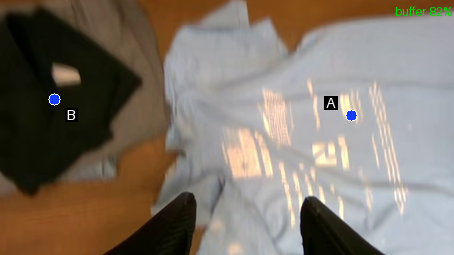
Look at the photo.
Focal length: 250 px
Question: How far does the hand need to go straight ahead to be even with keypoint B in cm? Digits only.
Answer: 22.6

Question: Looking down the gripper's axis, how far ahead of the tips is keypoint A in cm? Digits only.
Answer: 35.3

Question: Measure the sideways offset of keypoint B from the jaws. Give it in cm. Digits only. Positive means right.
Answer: -25.1

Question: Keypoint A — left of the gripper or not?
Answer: no

